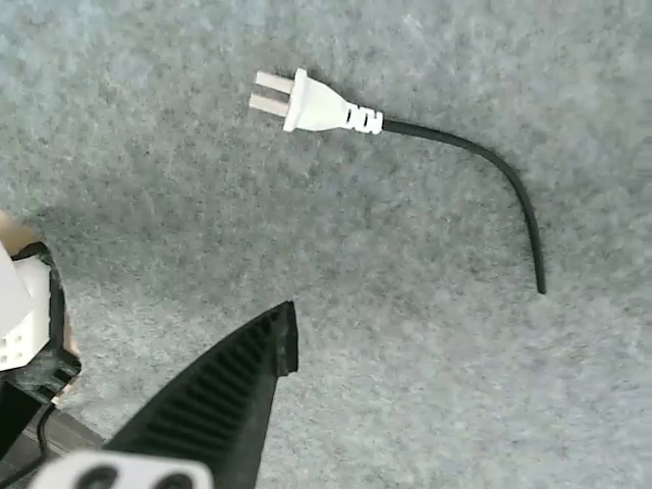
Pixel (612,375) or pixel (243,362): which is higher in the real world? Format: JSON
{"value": "pixel (243,362)"}
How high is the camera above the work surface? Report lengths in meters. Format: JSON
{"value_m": 0.199}
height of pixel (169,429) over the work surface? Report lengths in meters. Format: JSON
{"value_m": 0.138}
